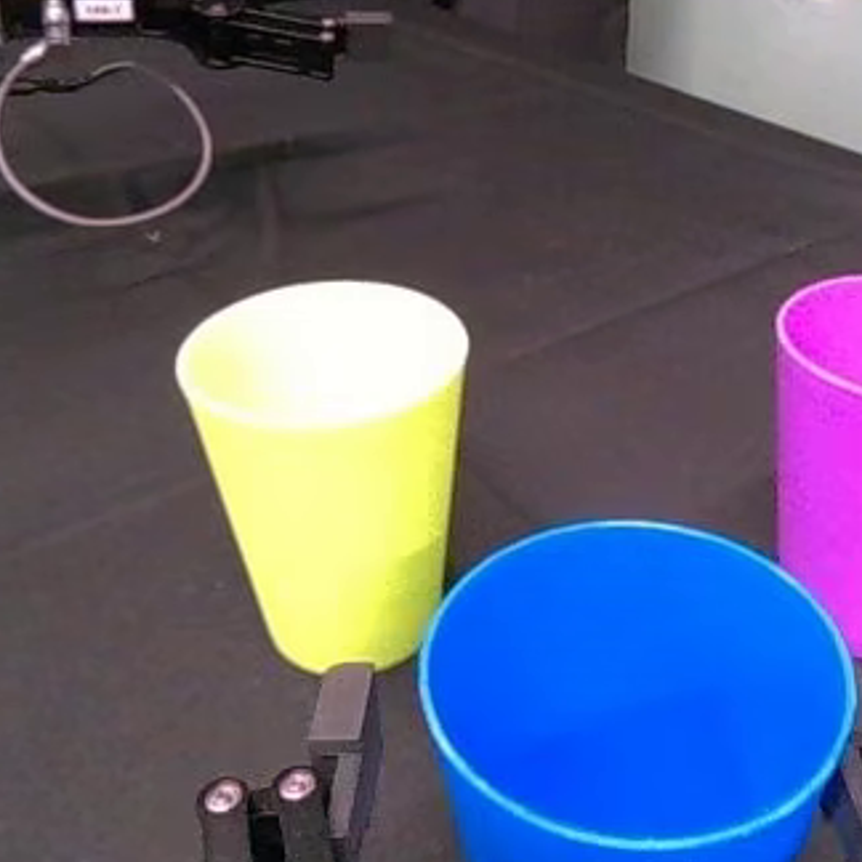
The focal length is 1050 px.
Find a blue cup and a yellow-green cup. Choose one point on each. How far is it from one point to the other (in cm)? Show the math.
Blue cup: pixel (639, 695), depth ≈ 19.9 cm
Yellow-green cup: pixel (320, 384), depth ≈ 26.4 cm
Offset across the image ≈ 9.3 cm
Depth offset = 26.4 - 19.9 = 6.5 cm
Distance = √(offset across the image² + depth offset²) = √(9.3² + 6.5²) = 11.3 cm
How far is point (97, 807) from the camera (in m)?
0.226
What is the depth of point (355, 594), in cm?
23.8
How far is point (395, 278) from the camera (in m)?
0.447
